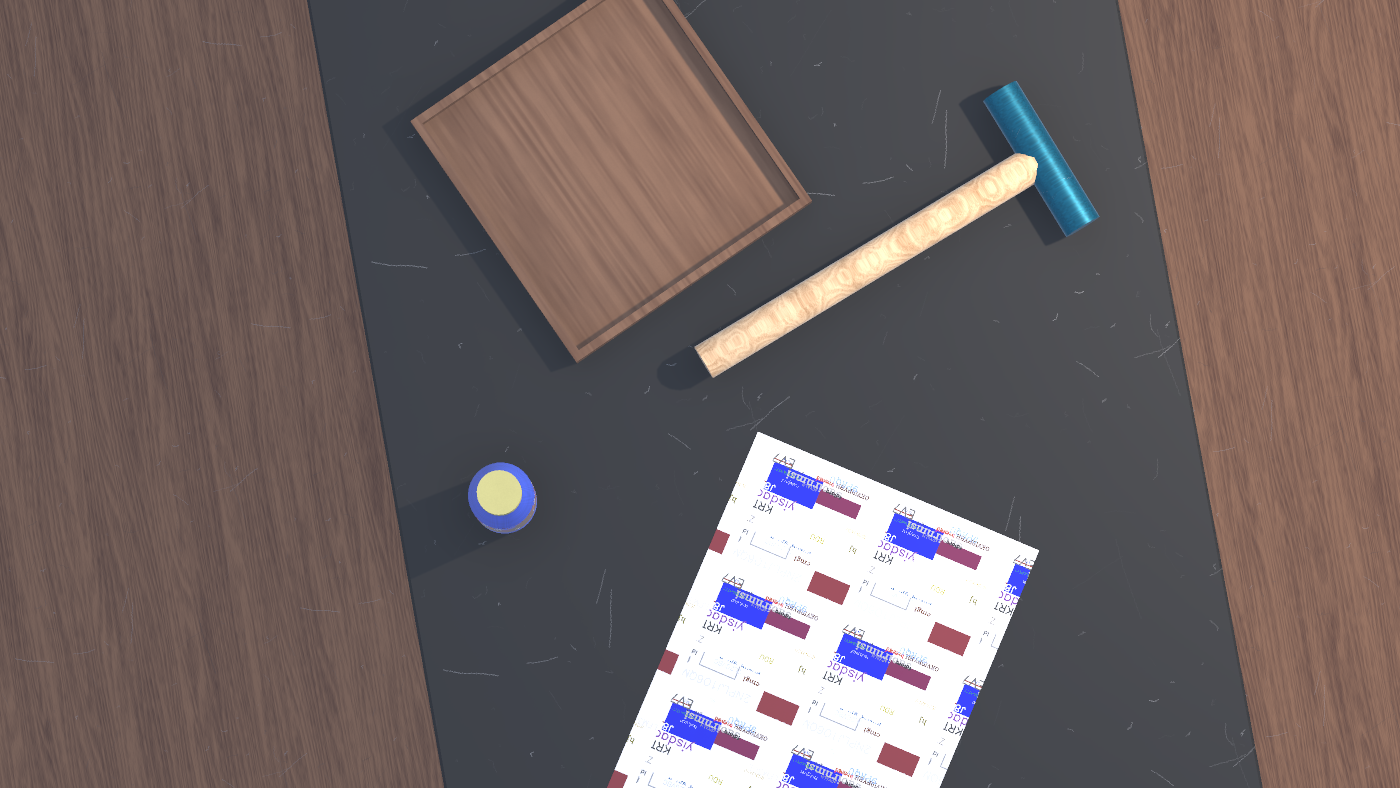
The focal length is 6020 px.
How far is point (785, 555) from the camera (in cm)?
414.4
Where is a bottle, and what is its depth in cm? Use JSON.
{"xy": [502, 497], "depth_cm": 403.9}
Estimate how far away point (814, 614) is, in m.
4.141
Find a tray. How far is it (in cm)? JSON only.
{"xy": [610, 165], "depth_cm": 416.1}
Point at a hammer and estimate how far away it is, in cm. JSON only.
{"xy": [920, 231], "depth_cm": 413.5}
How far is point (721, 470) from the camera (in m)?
4.149
